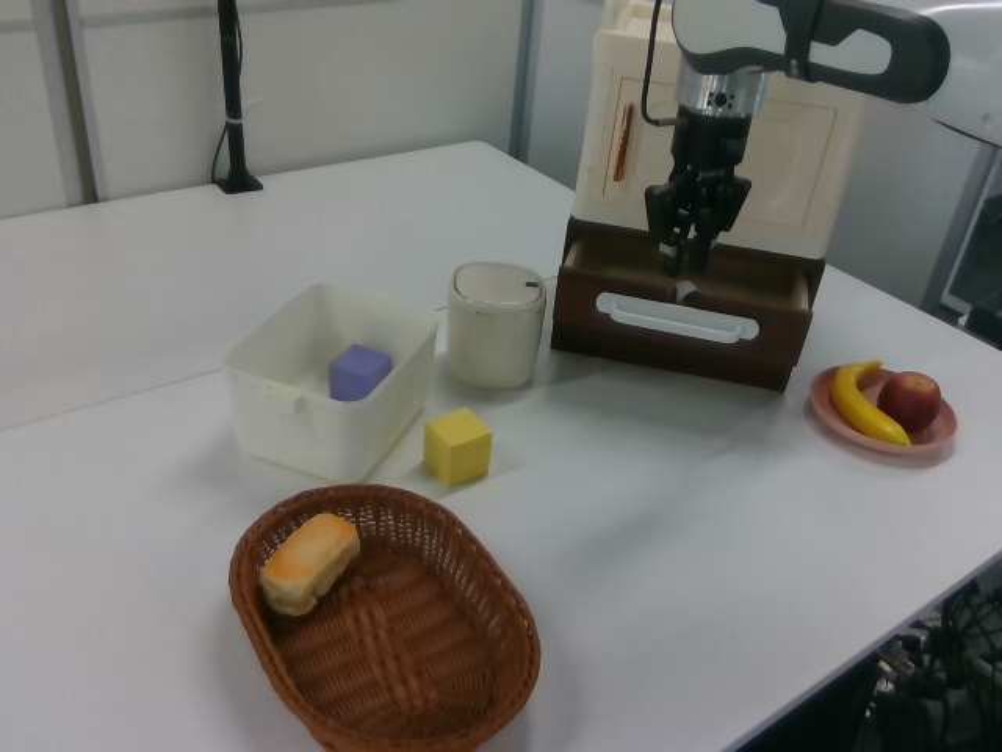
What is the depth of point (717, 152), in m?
0.946
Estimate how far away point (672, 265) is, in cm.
102.2
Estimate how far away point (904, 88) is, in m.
0.675
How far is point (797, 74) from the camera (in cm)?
73.5
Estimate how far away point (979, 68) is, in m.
0.647
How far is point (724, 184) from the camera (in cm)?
99.2
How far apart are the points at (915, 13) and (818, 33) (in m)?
0.069
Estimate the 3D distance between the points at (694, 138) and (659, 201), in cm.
6.9
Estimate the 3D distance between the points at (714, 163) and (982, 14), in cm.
32.7
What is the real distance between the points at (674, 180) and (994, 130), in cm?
35.3
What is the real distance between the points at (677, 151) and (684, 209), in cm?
6.1
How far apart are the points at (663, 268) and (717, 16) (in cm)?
31.1
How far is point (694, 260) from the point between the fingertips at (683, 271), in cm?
2.2
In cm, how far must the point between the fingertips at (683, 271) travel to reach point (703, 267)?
2.3
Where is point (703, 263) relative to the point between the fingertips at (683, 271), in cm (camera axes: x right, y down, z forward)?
2.2, -0.9, 0.0
